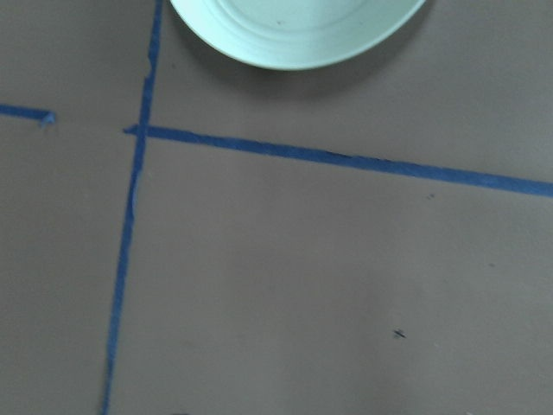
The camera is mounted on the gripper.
Quick one: the spot at pixel column 65, row 327 nearer the lens than the spot at pixel column 350, row 153?
nope
Depth to the spot at pixel column 251, row 112, please.
33.2 centimeters
Estimate the distance between the camera and the spot at pixel column 327, row 330.
32.2 centimeters
